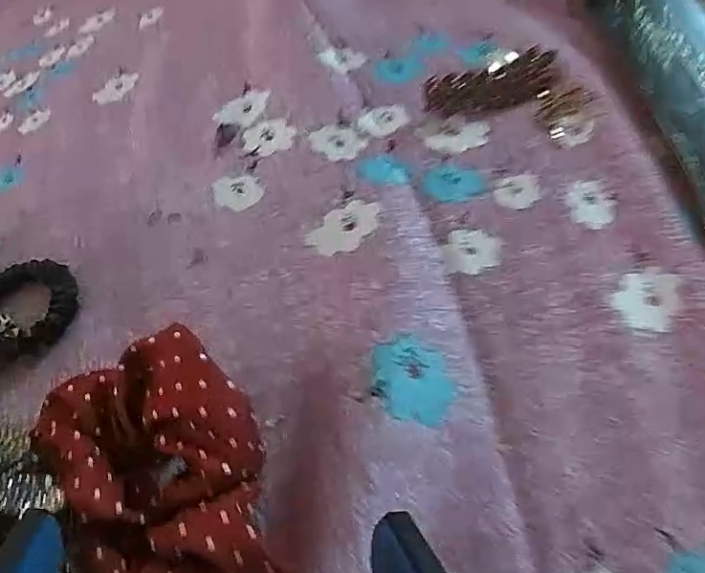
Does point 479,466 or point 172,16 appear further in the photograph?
point 172,16

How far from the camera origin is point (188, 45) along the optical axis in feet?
0.986

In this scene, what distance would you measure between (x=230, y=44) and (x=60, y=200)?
122 millimetres

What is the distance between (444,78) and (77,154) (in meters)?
0.181

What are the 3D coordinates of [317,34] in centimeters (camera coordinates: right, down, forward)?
(-1.2, -12.8, 28.0)

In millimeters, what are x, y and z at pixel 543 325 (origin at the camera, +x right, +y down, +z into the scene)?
(61, 11, 180)

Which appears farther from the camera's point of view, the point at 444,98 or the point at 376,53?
the point at 376,53

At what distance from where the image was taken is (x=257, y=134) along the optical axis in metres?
0.248

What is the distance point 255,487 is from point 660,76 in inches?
9.10

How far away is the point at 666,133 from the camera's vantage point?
0.207m

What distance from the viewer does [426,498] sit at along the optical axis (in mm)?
158

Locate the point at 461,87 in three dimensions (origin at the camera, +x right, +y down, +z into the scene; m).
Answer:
(0.048, -0.082, 0.233)

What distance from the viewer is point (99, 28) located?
0.344m

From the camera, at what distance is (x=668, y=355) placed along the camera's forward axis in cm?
16.8

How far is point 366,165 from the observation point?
0.743 ft

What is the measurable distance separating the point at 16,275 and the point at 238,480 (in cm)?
15.0

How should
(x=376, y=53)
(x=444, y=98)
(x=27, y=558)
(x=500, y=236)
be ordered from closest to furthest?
(x=27, y=558) < (x=500, y=236) < (x=444, y=98) < (x=376, y=53)

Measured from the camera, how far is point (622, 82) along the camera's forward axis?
0.230 meters

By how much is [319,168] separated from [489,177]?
0.217 feet

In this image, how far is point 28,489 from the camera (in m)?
0.141

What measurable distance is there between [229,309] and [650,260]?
150mm

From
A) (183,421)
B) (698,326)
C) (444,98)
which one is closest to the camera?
(183,421)

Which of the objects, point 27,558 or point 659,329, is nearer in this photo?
point 27,558
